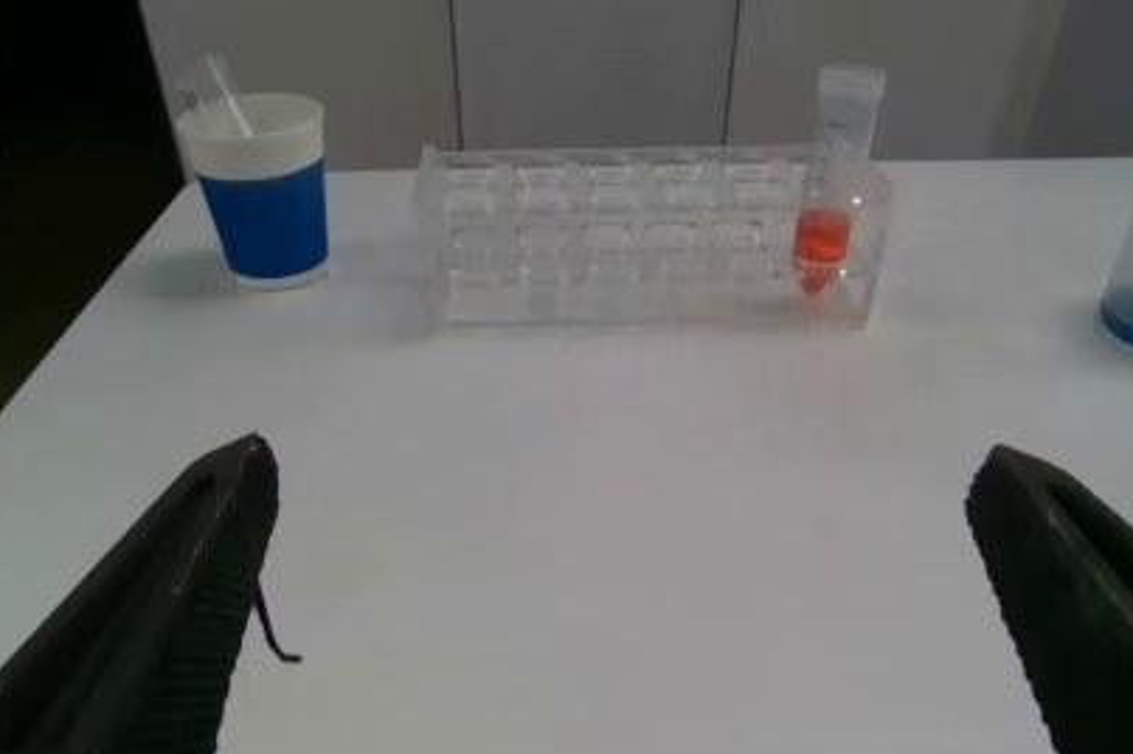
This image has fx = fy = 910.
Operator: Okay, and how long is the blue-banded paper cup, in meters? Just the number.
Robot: 0.110
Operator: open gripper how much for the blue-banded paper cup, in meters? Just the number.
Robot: 0.064
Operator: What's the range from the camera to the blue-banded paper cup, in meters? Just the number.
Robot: 0.479
